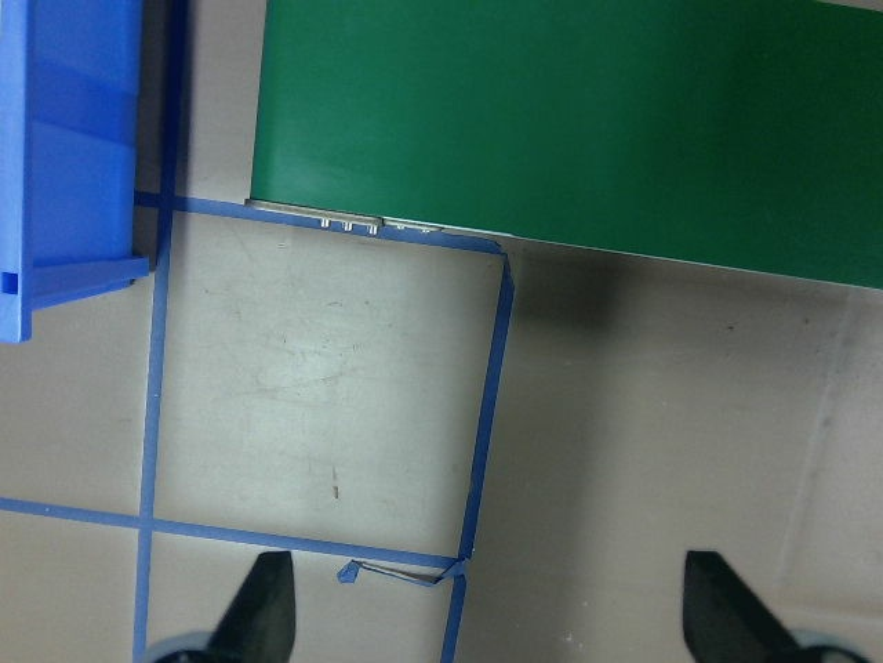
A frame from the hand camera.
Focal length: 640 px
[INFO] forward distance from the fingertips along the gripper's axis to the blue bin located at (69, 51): 0.199 meters
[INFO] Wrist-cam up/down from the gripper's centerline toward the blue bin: up
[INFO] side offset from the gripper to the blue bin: left 0.214 meters
